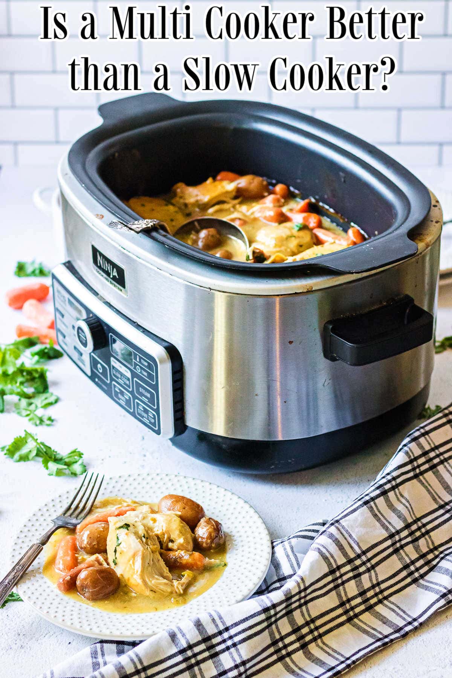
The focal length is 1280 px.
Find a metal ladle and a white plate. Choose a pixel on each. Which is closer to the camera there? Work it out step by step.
Metal ladle: pixel (212, 224), depth ~ 136.0 cm
White plate: pixel (150, 623), depth ~ 102.5 cm
Depths: 102.5 < 136.0
Closer: white plate
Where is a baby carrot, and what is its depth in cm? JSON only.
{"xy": [103, 516], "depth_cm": 111.4}
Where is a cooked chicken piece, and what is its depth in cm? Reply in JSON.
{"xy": [145, 550], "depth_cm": 105.3}
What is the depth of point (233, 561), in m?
1.09
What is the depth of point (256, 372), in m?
1.13
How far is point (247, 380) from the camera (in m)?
1.13
